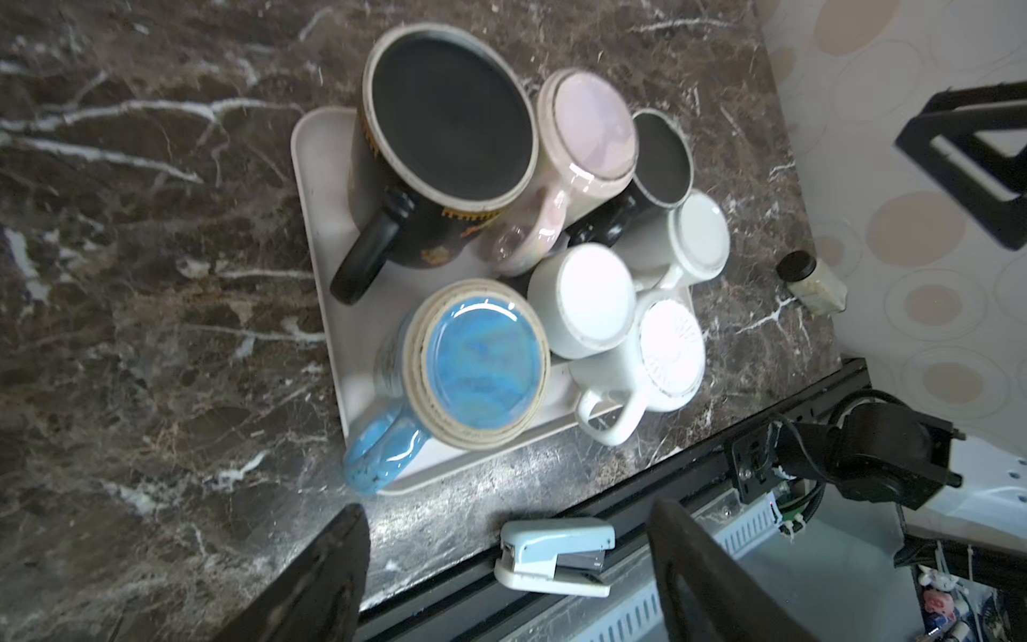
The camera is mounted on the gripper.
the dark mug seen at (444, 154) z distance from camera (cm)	19.3
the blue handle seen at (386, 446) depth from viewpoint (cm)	17.6
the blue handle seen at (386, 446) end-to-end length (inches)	1.9
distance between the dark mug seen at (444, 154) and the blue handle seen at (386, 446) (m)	0.144
